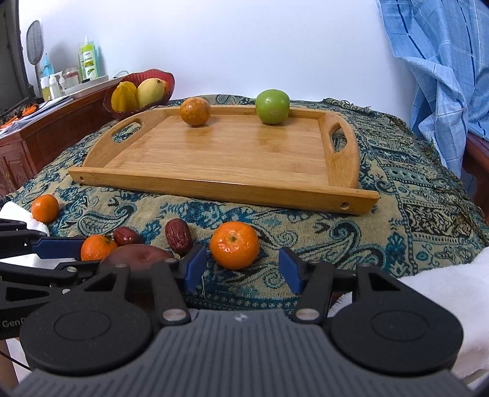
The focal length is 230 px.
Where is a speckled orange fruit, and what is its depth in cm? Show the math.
Position in the image: (194, 109)
Edges: (179, 111), (210, 111)
Size in the image = 210 - 179 = 31 px
Physical size ~ 5.1 cm
Depth = focal length * physical size / size in the image = 230 * 5.1 / 31 = 37.8 cm
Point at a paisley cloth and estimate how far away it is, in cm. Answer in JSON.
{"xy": [423, 223], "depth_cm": 18.0}
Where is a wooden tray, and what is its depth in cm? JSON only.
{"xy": [235, 159], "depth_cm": 27.5}
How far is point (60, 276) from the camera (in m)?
0.09
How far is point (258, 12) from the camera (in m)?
0.54
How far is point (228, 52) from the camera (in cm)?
63.5
